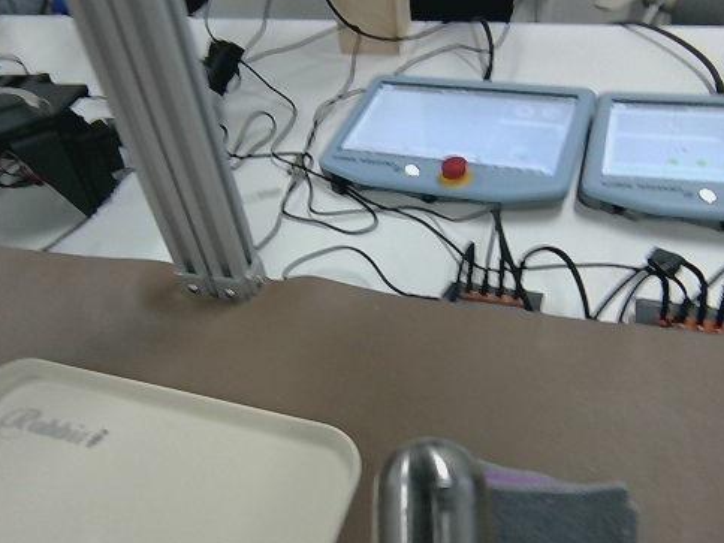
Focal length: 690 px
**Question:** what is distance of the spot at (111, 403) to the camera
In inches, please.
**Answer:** I'd estimate 20.2 inches.

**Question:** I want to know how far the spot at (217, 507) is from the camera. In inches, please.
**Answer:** Depth: 17.4 inches.

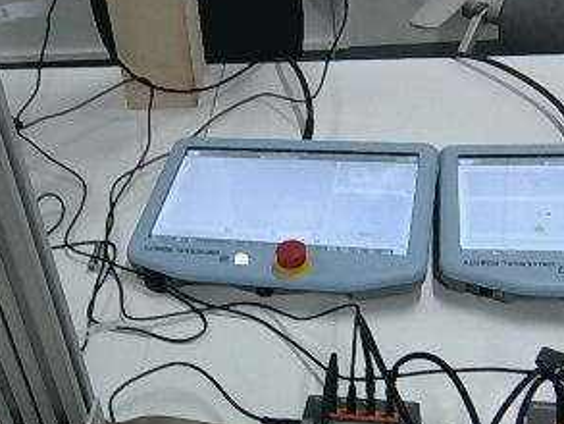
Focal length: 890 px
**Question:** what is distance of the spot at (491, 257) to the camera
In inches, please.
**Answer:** I'd estimate 33.5 inches.

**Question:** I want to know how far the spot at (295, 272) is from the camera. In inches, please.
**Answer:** Depth: 33.4 inches.

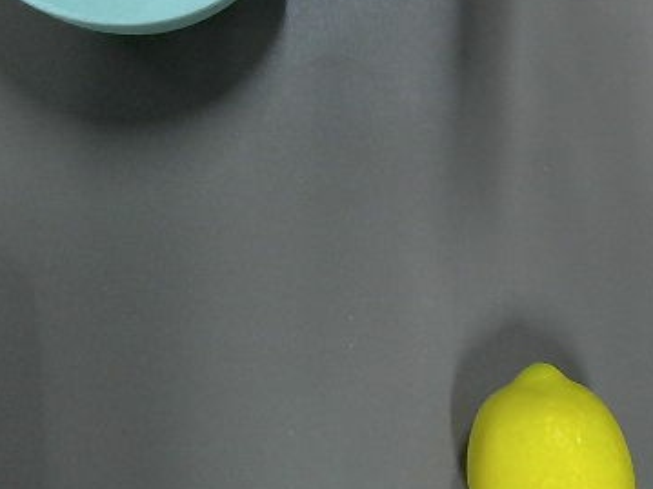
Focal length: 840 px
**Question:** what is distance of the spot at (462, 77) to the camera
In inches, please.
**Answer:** I'd estimate 14.8 inches.

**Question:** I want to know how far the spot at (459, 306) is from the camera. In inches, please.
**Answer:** Depth: 14.4 inches.

